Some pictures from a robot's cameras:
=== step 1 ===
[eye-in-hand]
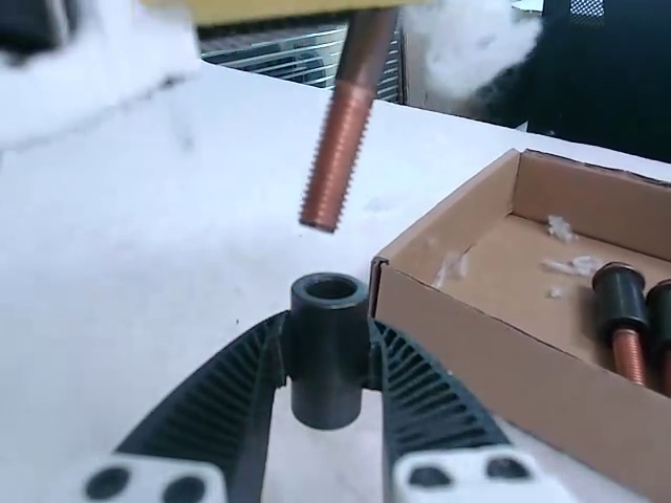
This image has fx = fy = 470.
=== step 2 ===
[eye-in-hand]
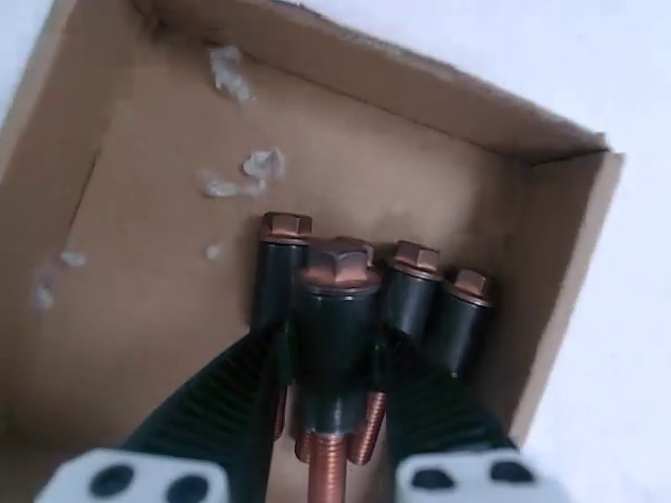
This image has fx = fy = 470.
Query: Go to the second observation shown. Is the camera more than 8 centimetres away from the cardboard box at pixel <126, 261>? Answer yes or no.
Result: yes
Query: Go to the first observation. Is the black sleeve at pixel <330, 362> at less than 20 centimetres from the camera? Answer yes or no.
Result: yes
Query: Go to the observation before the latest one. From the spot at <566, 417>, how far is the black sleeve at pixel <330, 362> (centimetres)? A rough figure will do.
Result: I get 10 centimetres.
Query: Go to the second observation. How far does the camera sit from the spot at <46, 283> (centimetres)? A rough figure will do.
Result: The depth is 16 centimetres.
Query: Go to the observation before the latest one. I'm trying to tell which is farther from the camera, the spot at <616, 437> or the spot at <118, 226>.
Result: the spot at <118, 226>
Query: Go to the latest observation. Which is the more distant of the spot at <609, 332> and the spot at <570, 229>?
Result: The spot at <609, 332> is further away.
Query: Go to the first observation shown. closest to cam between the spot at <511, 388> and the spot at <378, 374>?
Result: Pretty sure it's the spot at <378, 374>.
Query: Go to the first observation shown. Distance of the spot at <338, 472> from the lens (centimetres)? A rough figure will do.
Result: It's 17 centimetres away.
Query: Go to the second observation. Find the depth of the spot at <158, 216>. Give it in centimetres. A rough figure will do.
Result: Estimated at 17 centimetres.
